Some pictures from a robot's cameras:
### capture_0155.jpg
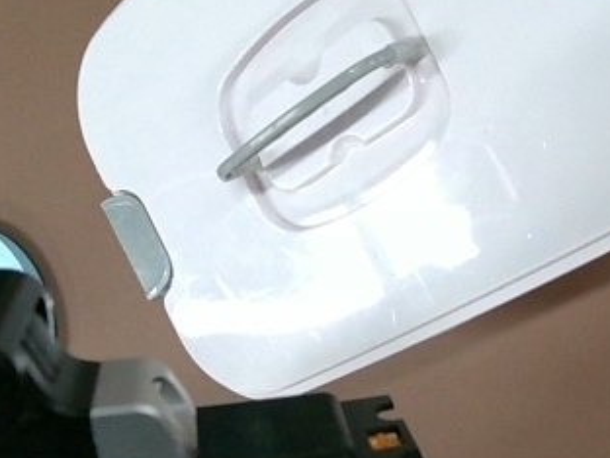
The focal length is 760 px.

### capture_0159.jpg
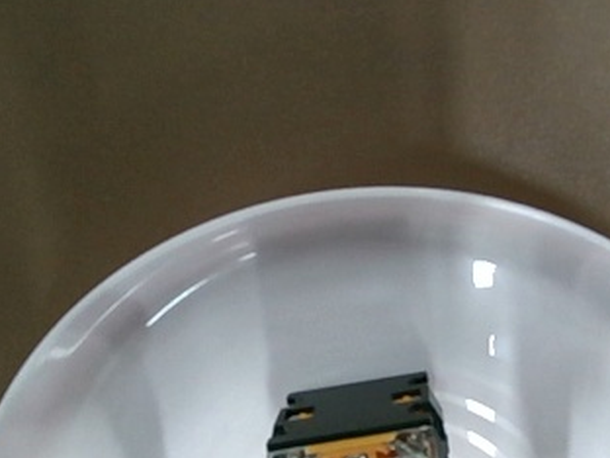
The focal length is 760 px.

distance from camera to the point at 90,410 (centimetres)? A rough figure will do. 17 cm
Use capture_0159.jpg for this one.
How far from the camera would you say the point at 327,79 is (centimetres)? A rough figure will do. 16 cm
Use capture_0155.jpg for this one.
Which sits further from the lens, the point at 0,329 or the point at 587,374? the point at 587,374
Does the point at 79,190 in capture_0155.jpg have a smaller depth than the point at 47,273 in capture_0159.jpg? no
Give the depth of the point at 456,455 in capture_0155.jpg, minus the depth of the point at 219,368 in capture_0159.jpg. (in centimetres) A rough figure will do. 37 cm
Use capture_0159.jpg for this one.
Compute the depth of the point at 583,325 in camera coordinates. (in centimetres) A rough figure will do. 15 cm
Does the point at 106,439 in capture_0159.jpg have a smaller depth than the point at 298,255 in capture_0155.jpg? yes
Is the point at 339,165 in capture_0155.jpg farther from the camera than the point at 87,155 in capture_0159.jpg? yes
